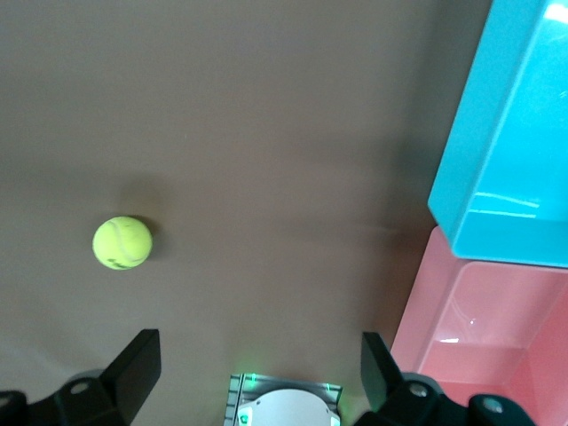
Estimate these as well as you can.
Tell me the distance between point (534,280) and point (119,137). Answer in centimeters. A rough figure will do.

59 centimeters.

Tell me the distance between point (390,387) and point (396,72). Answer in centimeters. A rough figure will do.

35 centimeters.

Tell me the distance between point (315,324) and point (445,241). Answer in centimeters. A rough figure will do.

23 centimeters.

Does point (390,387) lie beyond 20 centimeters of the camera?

No.

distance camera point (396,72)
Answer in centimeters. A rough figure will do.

37 centimeters.

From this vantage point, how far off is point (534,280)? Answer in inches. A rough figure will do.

19 inches.

